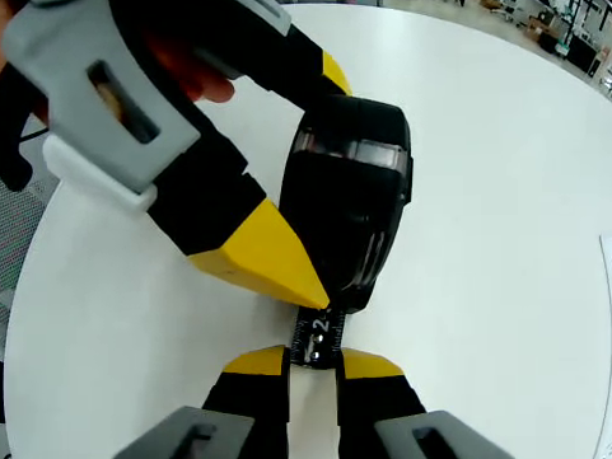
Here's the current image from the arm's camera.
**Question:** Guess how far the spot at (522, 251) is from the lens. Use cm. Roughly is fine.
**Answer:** 15cm

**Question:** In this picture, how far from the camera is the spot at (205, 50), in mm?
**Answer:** 97mm

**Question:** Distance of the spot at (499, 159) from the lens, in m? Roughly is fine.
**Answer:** 0.18m

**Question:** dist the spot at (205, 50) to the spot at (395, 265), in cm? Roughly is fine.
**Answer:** 15cm

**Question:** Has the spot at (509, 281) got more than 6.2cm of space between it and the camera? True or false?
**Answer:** True

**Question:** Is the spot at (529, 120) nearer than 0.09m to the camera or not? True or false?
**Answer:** False

